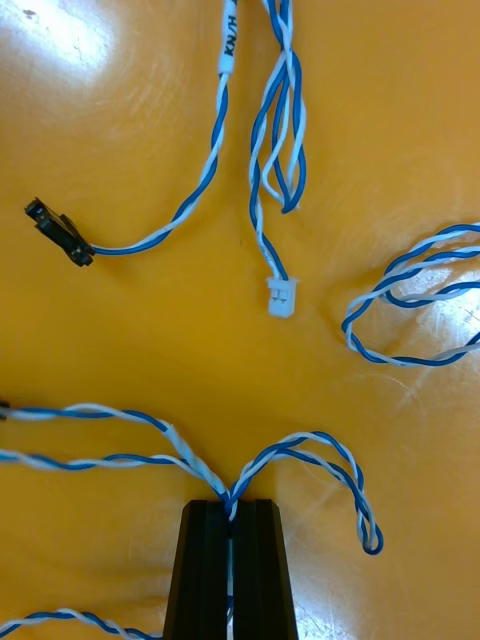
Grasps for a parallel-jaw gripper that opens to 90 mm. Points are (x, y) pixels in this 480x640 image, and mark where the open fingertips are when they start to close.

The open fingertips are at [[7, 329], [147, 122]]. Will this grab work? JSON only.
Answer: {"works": true}

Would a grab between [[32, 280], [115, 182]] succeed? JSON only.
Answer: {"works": true}

